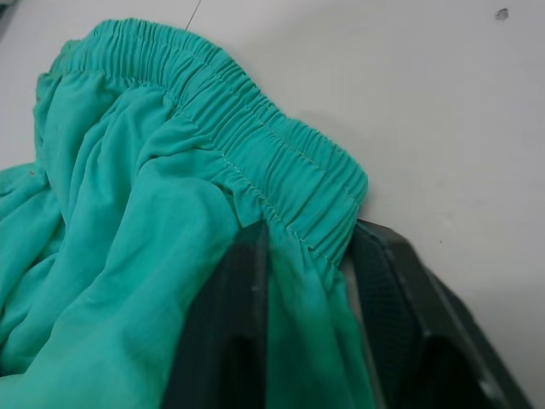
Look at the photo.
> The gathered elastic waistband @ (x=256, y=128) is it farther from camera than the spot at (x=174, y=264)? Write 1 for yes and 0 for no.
1
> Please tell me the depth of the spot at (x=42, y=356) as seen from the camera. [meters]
The camera is 0.090 m from the spot at (x=42, y=356).
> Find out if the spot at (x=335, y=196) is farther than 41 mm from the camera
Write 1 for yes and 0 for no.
1
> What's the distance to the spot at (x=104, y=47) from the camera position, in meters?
Roughly 0.137 m from the viewpoint.
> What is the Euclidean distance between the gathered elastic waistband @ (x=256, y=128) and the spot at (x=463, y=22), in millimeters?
approx 69 mm
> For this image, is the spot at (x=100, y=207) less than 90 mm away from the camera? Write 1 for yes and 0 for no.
0
